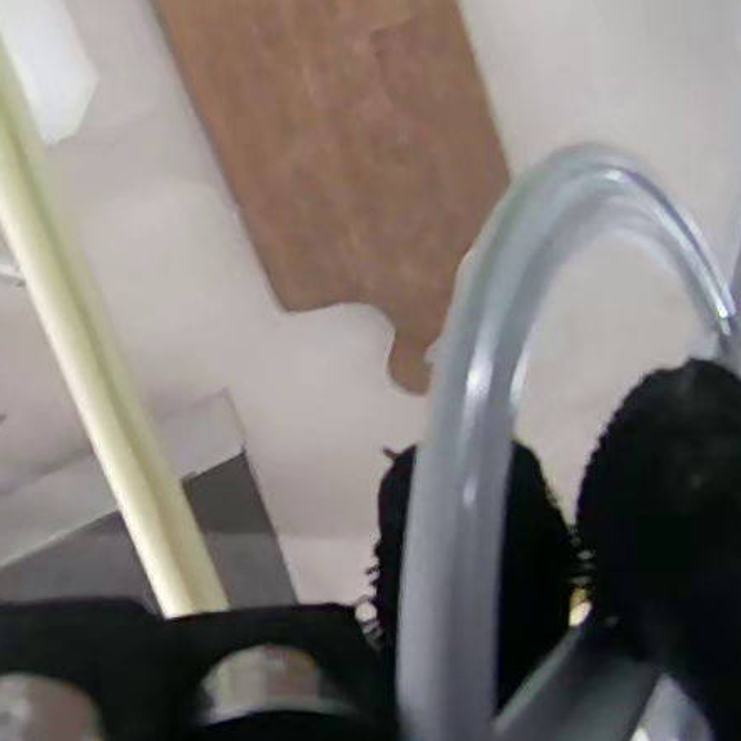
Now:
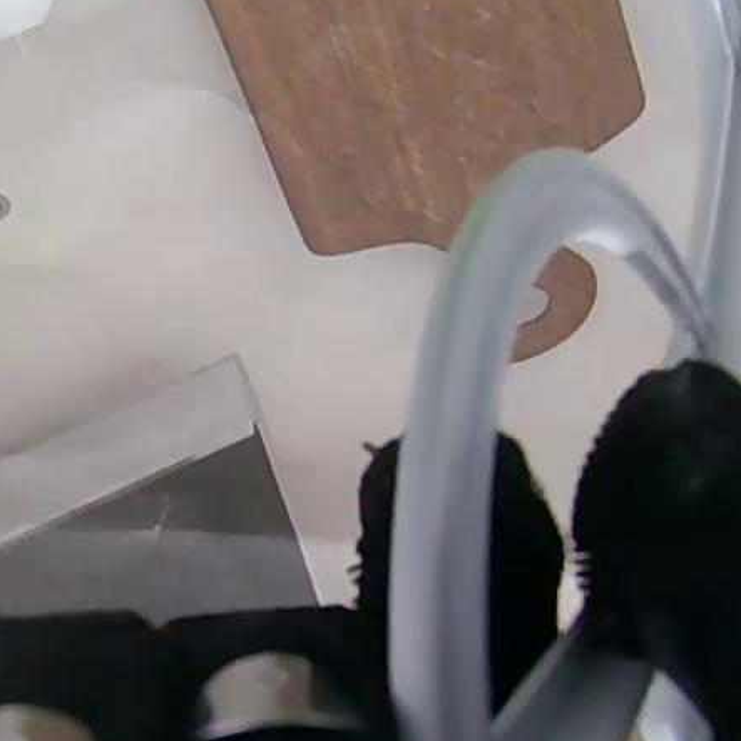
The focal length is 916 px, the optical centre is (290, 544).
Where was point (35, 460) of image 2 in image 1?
[70, 477]
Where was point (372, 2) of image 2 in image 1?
[322, 125]
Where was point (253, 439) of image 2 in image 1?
[240, 458]
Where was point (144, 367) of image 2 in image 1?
[156, 400]
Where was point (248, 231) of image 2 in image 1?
[234, 294]
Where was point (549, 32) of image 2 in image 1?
[449, 149]
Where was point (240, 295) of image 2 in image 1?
[229, 343]
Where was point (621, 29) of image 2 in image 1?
[499, 148]
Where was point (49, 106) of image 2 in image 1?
[79, 197]
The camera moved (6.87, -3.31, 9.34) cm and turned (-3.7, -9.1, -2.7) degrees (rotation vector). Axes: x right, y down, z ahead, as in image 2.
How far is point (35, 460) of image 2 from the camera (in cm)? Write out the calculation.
Match in image 1: (70, 477)
Lens distortion: small
Corrected for the turn = (70, 477) rotated by (3.7, 9.1, 2.7) degrees = (223, 413)
Parallax in x = 223 − 35 = 188 px
Pixels from centre = 223 − 290 = -67 px
Depth = (focal length × move right − pixels from centre × move ahead) / parallax = (916 × 6.87 − (-67) × 9.34) / 188 = (6292.92 − (-625.78)) / 188 = 6918.7 / 188 = 36.8 cm
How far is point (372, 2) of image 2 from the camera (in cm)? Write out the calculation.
Match in image 1: (322, 125)
Lens distortion: small
Corrected for the turn = (322, 125) rotated by (3.7, 9.1, 2.7) degrees = (496, 47)
Parallax in x = 496 − 372 = 124 px
Pixels from centre = 496 − 290 = 206 px
Depth = (focal length × move right − pixels from centre × move ahead) / parallax = (916 × 6.87 − 206 × 9.34) / 124 = (6292.92 − 1924.04) / 124 = 4368.88 / 124 = 35.2 cm
